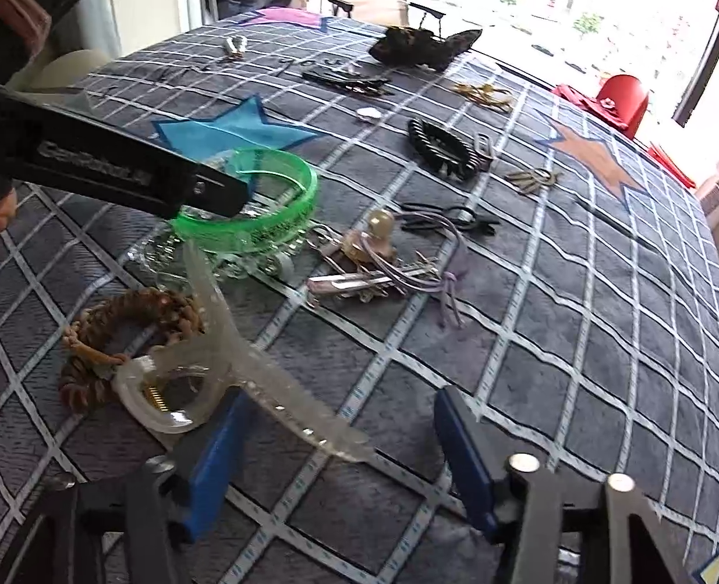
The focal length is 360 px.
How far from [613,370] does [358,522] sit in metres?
0.145

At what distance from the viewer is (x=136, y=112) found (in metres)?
0.231

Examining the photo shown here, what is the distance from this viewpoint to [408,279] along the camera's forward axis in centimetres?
15.7

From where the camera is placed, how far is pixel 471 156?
216 mm

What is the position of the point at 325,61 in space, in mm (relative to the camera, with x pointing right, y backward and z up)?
(-32, -314, 239)

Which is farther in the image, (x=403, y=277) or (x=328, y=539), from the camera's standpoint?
(x=403, y=277)

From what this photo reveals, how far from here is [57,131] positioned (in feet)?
0.198

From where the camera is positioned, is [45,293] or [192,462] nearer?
[192,462]

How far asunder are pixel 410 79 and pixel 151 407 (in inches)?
13.42

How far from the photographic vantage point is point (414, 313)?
15.2cm

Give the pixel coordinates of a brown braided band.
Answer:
(129, 336)

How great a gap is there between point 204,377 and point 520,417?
0.404ft

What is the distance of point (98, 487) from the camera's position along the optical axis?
58mm

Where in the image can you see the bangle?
(268, 208)

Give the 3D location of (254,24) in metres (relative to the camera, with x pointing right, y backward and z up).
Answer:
(-0.149, -0.409, 0.403)

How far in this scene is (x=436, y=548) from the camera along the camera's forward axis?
9.9 cm

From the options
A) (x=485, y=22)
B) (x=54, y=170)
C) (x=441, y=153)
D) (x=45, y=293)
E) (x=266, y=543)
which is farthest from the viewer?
(x=485, y=22)

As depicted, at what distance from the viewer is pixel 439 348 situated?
0.144 meters

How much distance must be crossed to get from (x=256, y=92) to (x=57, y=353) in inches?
9.49
